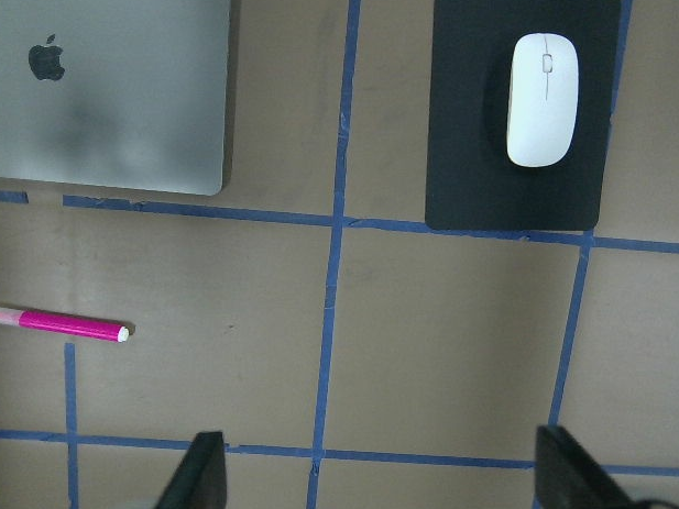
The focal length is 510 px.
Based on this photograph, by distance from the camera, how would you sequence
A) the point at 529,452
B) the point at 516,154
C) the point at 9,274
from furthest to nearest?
the point at 529,452 → the point at 9,274 → the point at 516,154

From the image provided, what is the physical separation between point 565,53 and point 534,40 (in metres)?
0.028

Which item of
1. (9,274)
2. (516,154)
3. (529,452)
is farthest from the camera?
(529,452)

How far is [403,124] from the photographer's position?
46.1 centimetres

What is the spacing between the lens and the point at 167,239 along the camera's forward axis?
0.475 m

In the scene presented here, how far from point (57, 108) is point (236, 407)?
320mm

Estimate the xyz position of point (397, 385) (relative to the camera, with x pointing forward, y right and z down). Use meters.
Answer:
(0.511, 0.058, 0.131)

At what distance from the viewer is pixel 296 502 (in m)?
0.533

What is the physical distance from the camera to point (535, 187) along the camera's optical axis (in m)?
0.474

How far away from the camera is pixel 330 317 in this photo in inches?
19.47

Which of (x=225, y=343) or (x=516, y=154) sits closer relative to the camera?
(x=516, y=154)

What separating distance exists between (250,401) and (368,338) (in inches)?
5.27

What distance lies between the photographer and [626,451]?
53.3 centimetres

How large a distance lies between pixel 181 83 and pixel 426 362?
345 millimetres

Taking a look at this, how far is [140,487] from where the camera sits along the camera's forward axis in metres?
0.525

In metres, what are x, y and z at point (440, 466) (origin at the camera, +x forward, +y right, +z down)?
(0.531, 0.105, 0.221)

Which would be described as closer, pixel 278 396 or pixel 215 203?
pixel 215 203

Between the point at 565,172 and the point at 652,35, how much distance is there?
0.139 m

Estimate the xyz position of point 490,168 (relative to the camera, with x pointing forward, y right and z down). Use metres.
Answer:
(0.470, 0.138, -0.079)

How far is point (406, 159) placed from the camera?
46.7 centimetres

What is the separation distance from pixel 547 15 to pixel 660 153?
0.166 m

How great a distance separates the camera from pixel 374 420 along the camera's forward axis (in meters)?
0.518
